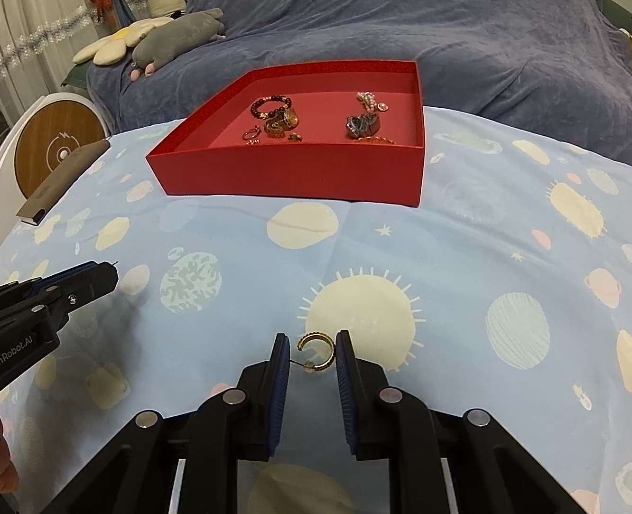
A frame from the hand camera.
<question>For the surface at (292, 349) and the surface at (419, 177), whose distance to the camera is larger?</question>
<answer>surface at (419, 177)</answer>
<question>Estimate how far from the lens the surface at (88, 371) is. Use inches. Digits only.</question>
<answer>5.9</answer>
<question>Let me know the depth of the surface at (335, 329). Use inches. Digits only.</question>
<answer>6.1</answer>
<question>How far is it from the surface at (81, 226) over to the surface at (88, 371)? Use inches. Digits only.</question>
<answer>8.1</answer>
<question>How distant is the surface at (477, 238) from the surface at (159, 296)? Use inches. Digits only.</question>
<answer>8.8</answer>
